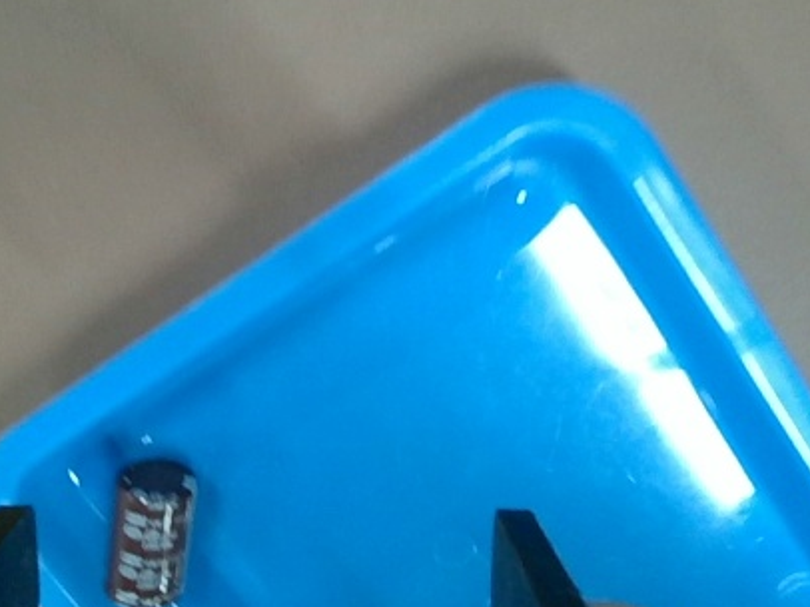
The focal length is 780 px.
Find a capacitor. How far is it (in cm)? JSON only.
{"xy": [154, 534], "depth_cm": 26.9}
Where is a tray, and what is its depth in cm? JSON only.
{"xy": [469, 428], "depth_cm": 28.2}
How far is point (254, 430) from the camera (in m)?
0.289
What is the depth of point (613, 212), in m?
0.252
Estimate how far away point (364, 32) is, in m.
0.256
